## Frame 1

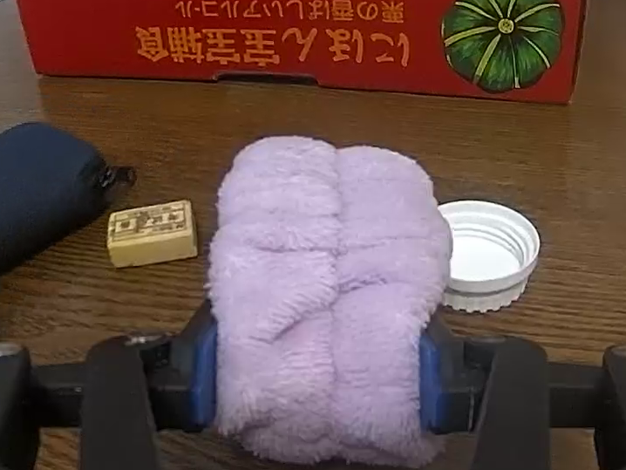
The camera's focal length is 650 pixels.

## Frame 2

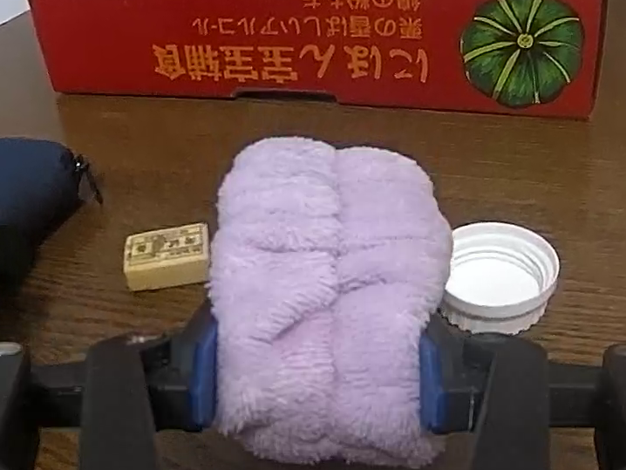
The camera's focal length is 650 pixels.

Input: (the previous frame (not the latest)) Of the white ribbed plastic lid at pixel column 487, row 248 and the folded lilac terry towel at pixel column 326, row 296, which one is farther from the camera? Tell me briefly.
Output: The more distant is the white ribbed plastic lid.
